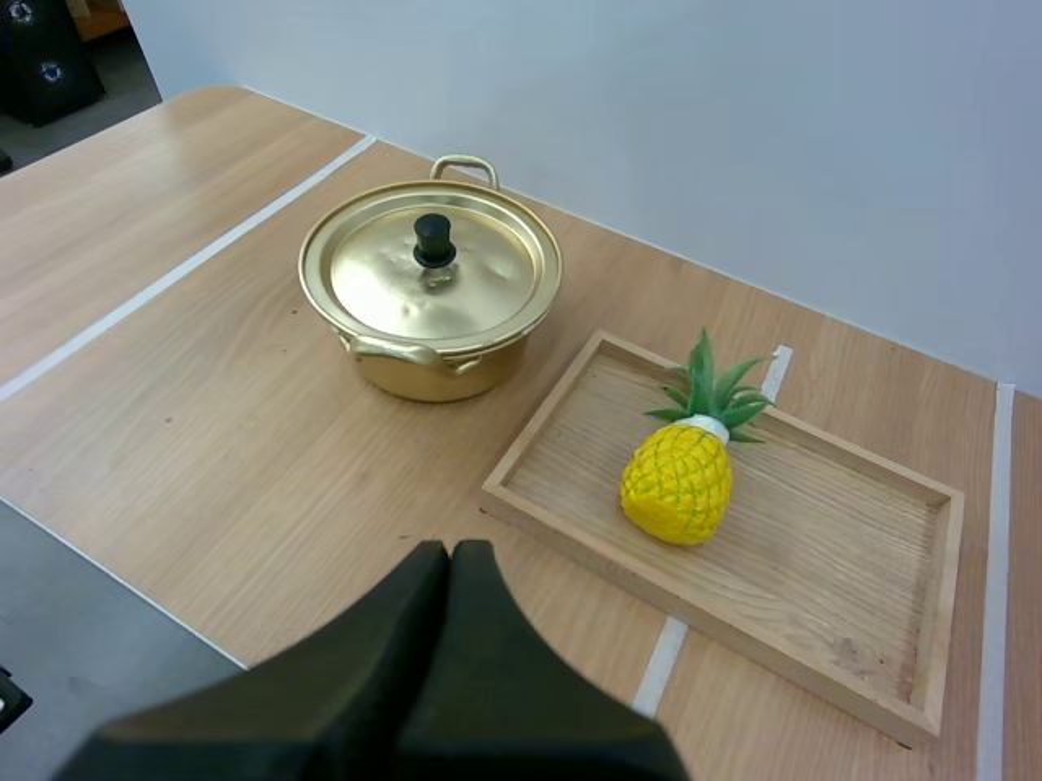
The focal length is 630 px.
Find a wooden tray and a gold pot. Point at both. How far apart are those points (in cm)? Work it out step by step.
Wooden tray: pixel (823, 578), depth: about 36.7 cm
Gold pot: pixel (432, 275), depth: about 40.3 cm
Offset across the image: about 29.7 cm
Depth offset = 40.3 - 36.7 = 3.6 cm
Straight-line distance = sqrt(offset across the image^2 + depth offset^2) = sqrt(29.7^2 + 3.6^2) = 29.9 cm
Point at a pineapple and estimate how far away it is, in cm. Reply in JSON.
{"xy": [674, 488], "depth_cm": 33.4}
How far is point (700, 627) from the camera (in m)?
0.345
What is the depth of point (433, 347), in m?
0.366
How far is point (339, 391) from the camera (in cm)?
43.7
